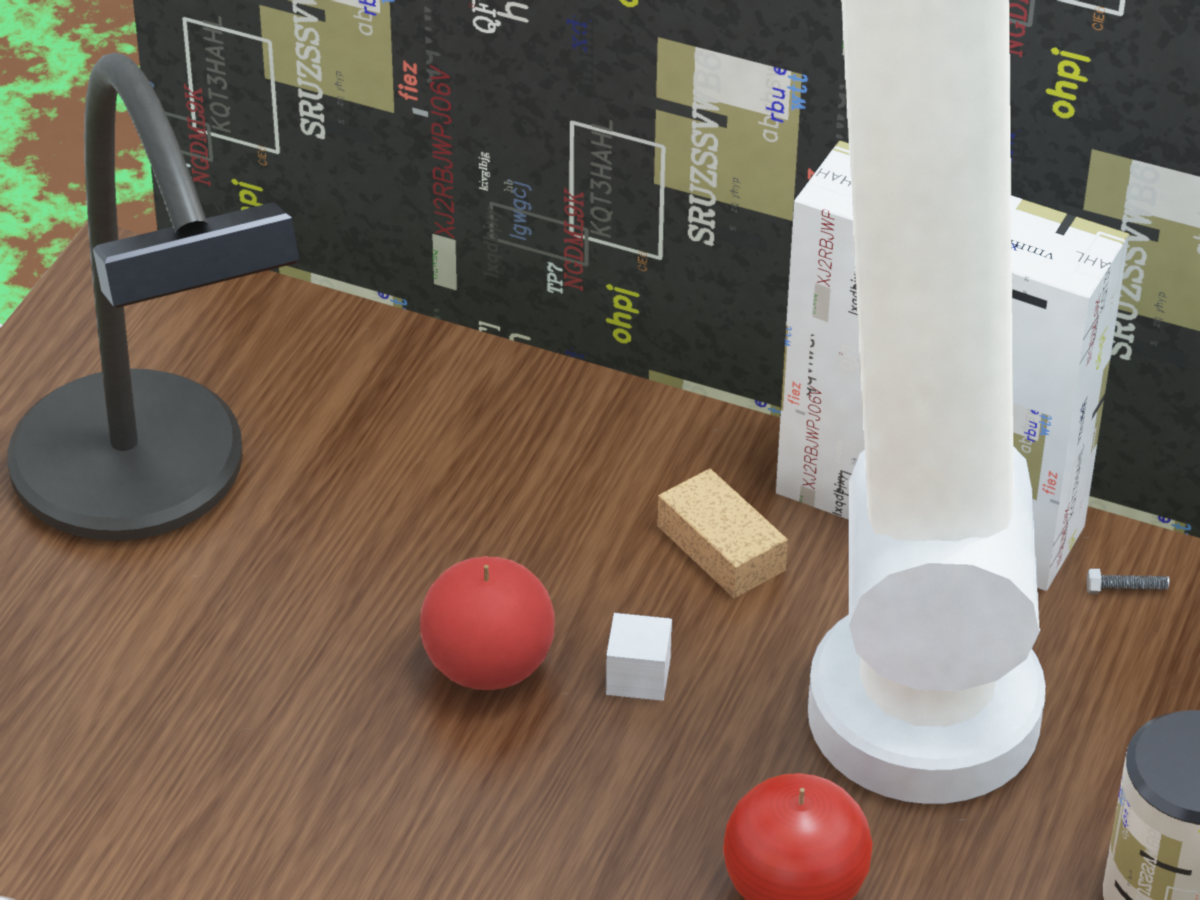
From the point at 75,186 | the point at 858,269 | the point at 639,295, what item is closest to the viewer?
the point at 858,269

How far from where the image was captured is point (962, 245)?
1.54 metres

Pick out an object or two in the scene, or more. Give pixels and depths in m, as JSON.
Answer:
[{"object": "cube", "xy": [638, 656], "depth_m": 1.808}, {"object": "bolt", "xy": [1123, 581], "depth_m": 1.883}]

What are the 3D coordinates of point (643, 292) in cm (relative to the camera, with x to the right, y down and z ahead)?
(2.7, -9.8, 210.3)

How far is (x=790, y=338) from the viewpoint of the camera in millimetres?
1858

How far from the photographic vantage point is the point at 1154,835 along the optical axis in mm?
1650

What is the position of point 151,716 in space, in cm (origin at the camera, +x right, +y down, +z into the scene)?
(-24.1, 14.3, 181.5)

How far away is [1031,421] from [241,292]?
20.58 inches

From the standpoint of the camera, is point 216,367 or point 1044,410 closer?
point 1044,410

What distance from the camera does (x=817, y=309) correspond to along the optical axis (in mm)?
1834

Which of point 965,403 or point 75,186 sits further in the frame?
point 75,186

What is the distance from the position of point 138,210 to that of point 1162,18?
1704 mm

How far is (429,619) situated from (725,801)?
0.18m

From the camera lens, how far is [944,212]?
1.53 metres

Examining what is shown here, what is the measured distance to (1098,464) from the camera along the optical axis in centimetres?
204.7

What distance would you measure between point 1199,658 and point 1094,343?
195 millimetres

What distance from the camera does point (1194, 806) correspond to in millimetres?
1633

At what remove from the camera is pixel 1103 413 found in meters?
2.02
